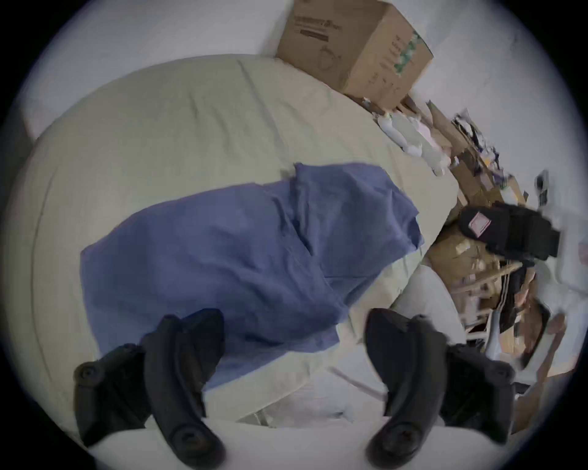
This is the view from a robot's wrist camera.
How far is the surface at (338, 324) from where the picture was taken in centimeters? I'd say 17.0 cm.
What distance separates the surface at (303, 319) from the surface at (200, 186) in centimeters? 17.7 cm or so.
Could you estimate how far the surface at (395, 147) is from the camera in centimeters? 42.7 cm, roughly.
